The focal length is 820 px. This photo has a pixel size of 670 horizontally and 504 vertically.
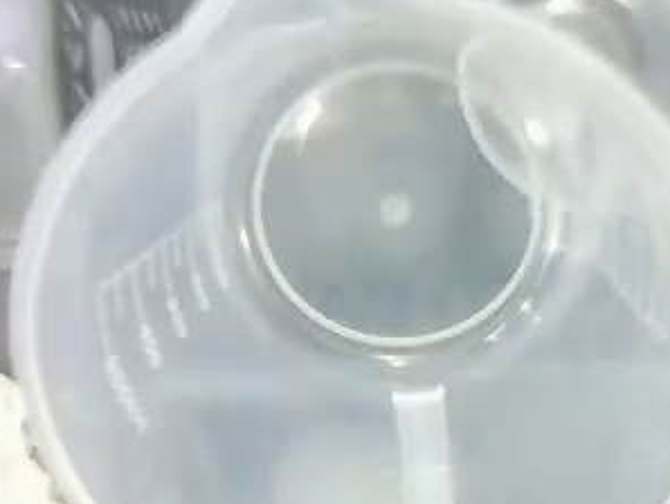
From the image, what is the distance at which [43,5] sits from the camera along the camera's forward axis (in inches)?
11.66

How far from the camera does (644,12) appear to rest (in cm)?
28.6

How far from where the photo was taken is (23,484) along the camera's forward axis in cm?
148.2

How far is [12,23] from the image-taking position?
1.344m

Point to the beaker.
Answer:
(392, 266)
